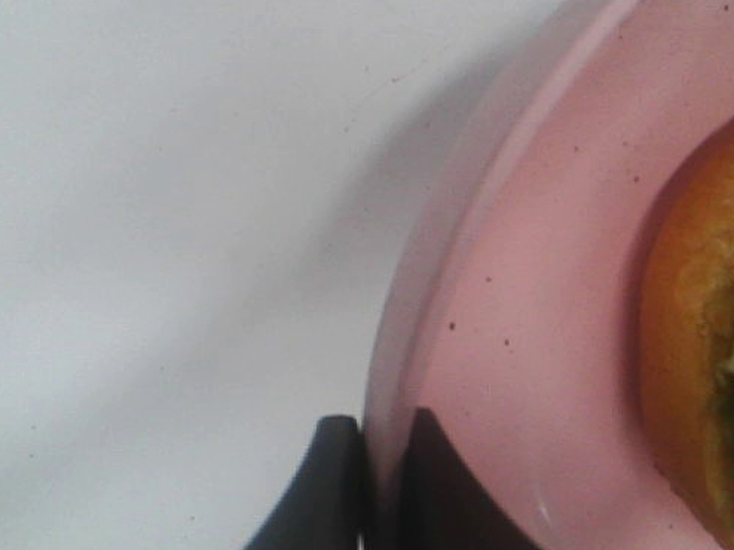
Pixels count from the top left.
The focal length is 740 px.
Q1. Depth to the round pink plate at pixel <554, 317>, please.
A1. Somewhere near 124 mm.

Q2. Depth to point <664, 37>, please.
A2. Somewhere near 113 mm.

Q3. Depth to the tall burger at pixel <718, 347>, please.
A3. Somewhere near 118 mm.

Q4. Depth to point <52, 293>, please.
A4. Somewhere near 209 mm.

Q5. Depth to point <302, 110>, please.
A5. Somewhere near 228 mm.

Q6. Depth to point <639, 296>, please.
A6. Somewhere near 130 mm.

